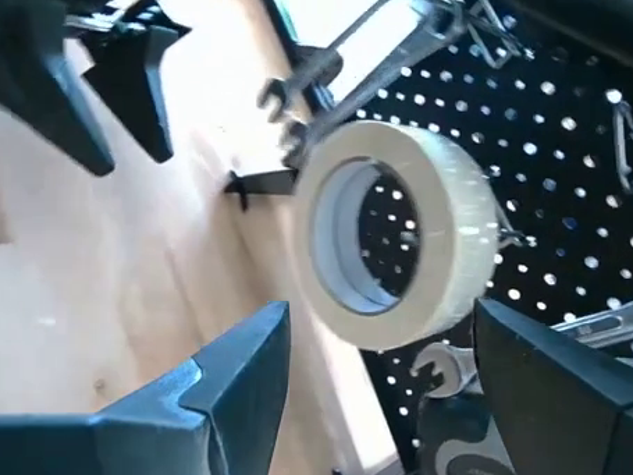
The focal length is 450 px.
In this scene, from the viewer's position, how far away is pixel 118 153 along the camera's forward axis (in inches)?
13.16

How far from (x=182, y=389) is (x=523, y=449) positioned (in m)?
0.06

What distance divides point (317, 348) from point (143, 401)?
323mm

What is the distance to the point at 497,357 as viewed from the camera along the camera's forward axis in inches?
3.49

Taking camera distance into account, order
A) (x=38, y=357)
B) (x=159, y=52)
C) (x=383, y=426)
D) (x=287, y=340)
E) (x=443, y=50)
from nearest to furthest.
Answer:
(x=287, y=340) → (x=38, y=357) → (x=159, y=52) → (x=443, y=50) → (x=383, y=426)

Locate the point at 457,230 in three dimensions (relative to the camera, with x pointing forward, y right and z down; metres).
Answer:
(0.195, 0.062, -0.003)

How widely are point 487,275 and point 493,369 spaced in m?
0.13

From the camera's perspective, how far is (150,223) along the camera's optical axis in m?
0.33

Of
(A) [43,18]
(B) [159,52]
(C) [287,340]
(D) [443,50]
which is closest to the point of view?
(C) [287,340]

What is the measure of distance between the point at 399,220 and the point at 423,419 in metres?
0.15

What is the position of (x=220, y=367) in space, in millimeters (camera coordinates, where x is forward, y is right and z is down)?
(71, -15, 20)

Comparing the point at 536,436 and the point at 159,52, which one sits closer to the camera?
the point at 536,436

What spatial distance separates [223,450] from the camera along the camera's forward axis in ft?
0.21

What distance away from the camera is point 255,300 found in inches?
14.01

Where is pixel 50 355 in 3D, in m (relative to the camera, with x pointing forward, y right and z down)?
(0.248, -0.142, 0.063)

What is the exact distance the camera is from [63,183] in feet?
0.97

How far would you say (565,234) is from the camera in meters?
0.26

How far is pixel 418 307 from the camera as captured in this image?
0.686 feet

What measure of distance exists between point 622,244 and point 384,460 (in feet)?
0.82

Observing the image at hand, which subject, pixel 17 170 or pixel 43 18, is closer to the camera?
pixel 43 18

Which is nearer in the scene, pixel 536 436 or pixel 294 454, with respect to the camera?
pixel 536 436

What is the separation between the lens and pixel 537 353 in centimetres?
7.4

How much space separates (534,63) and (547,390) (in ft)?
0.81
